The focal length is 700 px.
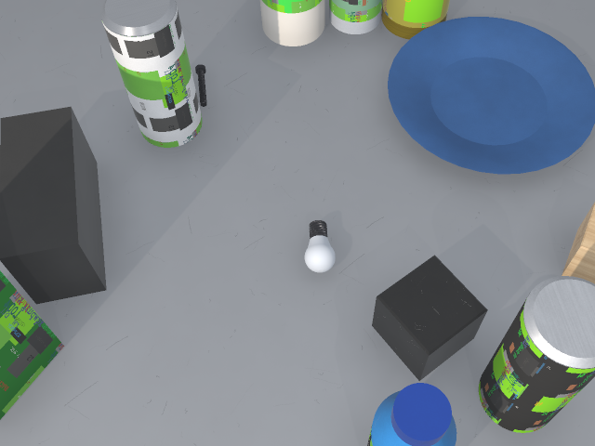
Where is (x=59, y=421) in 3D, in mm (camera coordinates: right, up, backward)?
(-160, -134, -477)

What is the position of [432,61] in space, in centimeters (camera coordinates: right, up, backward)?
(12.3, 14.7, -62.8)

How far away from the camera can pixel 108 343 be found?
50.5 cm

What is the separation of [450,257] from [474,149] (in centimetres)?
10.3

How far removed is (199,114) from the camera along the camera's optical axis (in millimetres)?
590

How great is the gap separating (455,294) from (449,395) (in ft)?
0.242

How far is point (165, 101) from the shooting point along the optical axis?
542 mm

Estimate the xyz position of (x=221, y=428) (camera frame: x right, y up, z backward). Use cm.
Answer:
(-5.1, -13.8, -47.0)

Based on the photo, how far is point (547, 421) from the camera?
0.442 m

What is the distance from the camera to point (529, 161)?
0.561 meters

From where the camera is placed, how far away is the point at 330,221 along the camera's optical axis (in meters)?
0.553

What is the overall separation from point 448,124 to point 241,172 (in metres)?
0.182

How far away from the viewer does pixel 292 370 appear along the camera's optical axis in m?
0.490

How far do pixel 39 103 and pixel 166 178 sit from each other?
0.146 m

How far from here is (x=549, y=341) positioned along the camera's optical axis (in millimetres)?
354

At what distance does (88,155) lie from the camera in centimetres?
56.1

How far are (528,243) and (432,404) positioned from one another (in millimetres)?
226
